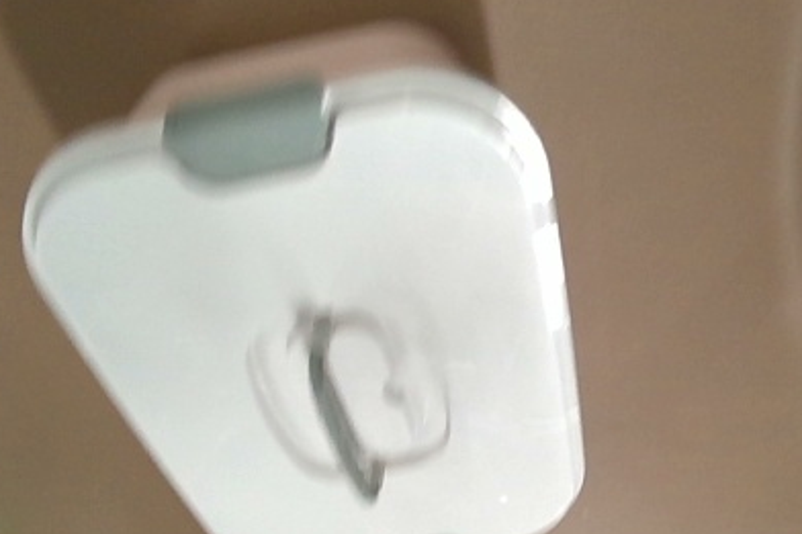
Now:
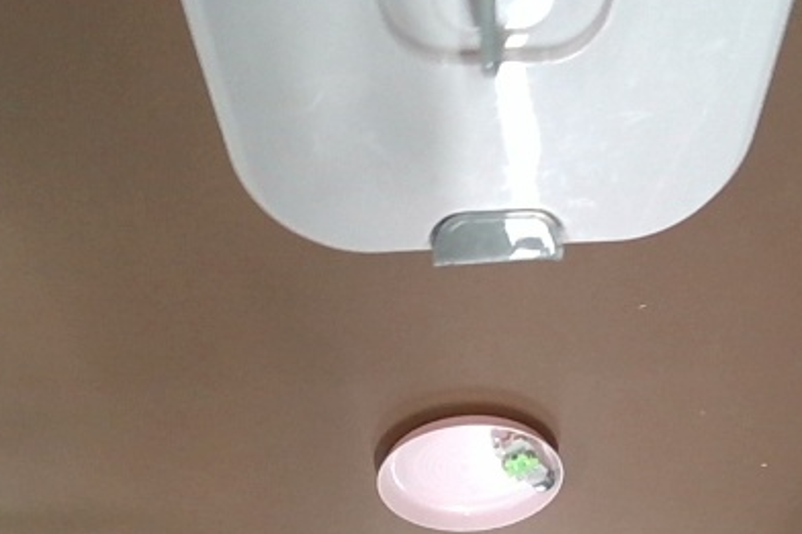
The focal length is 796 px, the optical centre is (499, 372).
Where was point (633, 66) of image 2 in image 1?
[477, 455]
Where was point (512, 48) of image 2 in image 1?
[391, 463]
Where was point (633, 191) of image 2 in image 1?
[506, 515]
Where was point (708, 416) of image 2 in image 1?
out of view
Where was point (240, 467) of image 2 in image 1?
out of view
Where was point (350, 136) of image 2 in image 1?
[295, 523]
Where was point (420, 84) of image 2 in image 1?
[334, 491]
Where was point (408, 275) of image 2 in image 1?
hidden
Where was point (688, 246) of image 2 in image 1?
[607, 467]
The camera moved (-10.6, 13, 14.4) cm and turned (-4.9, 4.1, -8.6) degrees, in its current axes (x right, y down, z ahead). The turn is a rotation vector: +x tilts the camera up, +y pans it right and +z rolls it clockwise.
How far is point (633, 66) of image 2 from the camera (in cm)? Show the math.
Same point in image 1: (477, 455)
Lens distortion: small
Without the rotation = (477, 455) rotated by (4.9, -4.1, 8.6) degrees = (413, 379)
Shift in y = 379 − 66 = 313 px
Pixels from centre = 379 − 372 = 7 px
Depth = (focal length × move down − pixels from centre × move ahead) ÷ shift = (796 × 13 − 7 × 14.4) ÷ 313 = (10348 − 100.8) ÷ 313 = 10247.2 ÷ 313 = 32.7 cm
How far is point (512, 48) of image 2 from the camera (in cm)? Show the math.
Same point in image 1: (391, 463)
Lens distortion: small
Without the rotation = (391, 463) rotated by (4.9, -4.1, 8.6) degrees = (326, 374)
Shift in y = 374 − 48 = 326 px
Pixels from centre = 374 − 372 = 2 px
Depth = (focal length × move down − pixels from centre × move ahead) ÷ shift = (796 × 13 − 2 × 14.4) ÷ 326 = (10348 − 28.8) ÷ 326 = 10319.2 ÷ 326 = 31.7 cm
